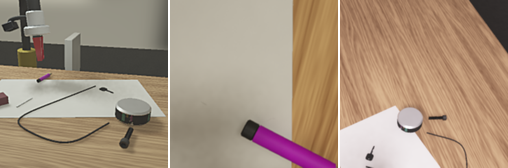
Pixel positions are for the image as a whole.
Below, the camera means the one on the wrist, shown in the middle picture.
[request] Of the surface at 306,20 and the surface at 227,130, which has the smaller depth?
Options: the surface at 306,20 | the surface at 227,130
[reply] the surface at 306,20
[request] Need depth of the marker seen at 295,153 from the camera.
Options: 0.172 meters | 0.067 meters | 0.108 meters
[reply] 0.172 meters
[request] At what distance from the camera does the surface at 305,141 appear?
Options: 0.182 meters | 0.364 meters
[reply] 0.182 meters
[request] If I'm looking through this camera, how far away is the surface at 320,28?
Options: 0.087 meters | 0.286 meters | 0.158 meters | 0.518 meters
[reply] 0.158 meters
